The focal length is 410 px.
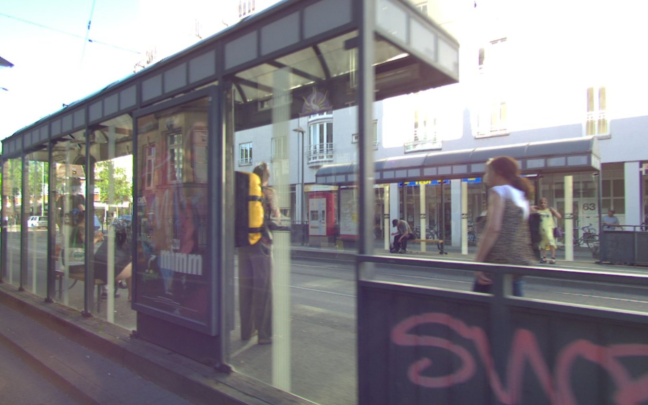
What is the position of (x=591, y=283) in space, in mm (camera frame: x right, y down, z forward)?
(5290, 1569, 8440)

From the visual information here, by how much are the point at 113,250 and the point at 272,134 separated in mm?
3215

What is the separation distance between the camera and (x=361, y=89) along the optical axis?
232cm

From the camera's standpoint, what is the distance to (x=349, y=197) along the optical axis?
7.79 ft

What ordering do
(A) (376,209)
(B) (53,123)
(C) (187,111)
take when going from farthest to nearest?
(B) (53,123)
(C) (187,111)
(A) (376,209)

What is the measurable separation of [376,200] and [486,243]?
105 cm

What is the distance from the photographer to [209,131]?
10.5 ft

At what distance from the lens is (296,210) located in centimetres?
265

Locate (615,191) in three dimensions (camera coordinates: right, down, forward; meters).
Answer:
(12.77, -0.47, 18.84)

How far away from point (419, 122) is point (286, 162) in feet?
63.0

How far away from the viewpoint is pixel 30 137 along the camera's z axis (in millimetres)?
6127

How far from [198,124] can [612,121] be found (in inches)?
865

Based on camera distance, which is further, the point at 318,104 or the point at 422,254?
the point at 422,254

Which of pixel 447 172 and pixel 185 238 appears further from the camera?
pixel 185 238

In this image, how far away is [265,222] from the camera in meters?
3.59

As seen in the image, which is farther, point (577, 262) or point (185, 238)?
point (185, 238)

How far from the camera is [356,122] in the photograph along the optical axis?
2358 millimetres

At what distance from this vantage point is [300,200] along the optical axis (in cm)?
267

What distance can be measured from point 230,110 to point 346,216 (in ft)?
4.41

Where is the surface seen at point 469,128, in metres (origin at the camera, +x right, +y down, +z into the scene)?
(6.75, -3.37, 19.66)

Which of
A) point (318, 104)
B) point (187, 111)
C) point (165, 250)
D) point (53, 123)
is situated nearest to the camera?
point (187, 111)

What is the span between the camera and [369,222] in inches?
86.1

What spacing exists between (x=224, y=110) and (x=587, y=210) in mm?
20688
